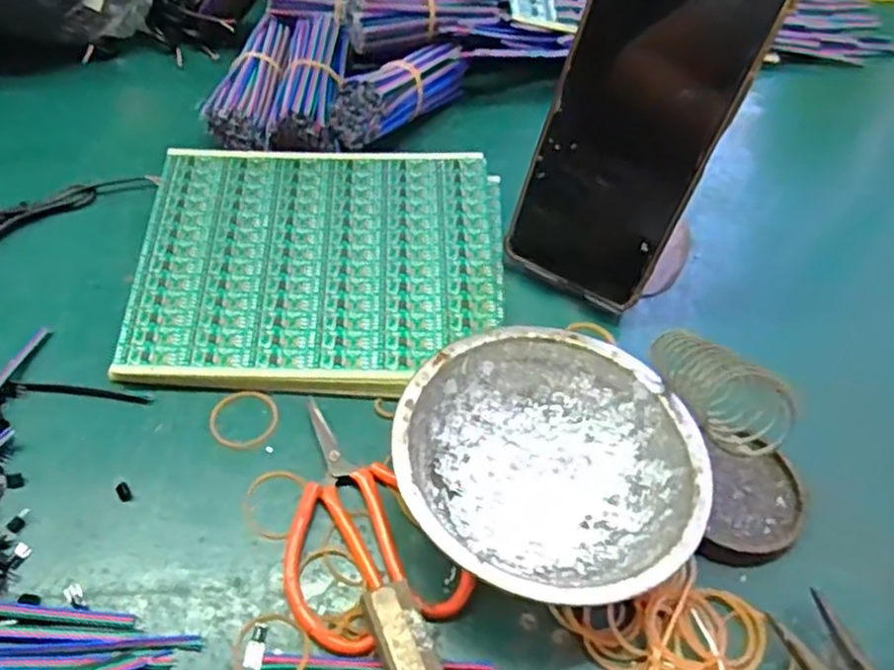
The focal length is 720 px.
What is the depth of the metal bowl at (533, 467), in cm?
31.6
